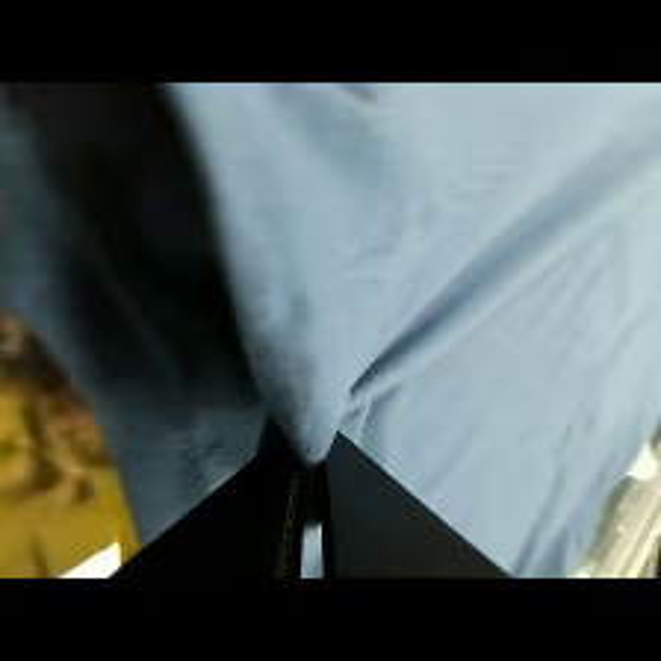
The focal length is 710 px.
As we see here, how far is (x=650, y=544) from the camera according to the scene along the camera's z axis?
743mm

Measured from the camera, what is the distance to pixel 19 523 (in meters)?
0.187
